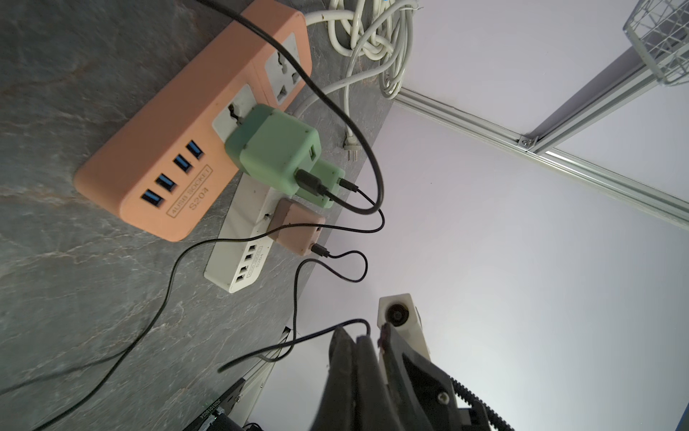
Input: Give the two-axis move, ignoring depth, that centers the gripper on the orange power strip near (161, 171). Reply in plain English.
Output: Move 0.094 meters left and 0.050 meters up to align with the orange power strip near (161, 171).
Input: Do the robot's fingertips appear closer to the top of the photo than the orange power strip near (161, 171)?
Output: No.
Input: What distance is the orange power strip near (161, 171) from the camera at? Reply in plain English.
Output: Estimated at 0.122 meters.
